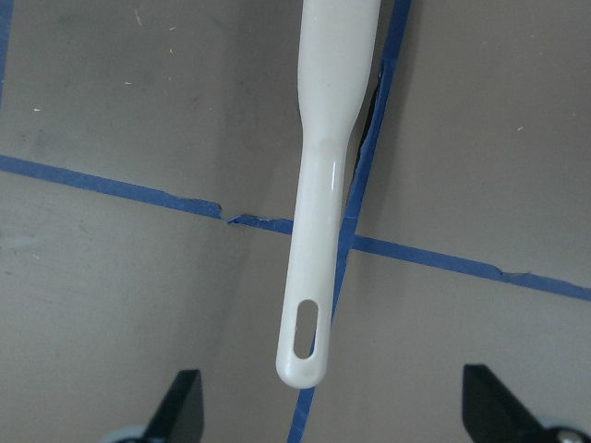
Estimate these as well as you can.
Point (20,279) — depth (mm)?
284mm, roughly.
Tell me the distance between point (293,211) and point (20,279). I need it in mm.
Just about 187mm.
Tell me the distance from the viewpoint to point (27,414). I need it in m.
Somewhere near 0.299m.
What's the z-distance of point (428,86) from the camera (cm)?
26.8cm.
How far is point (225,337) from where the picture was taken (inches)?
About 11.5in from the camera.
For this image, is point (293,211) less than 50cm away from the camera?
Yes
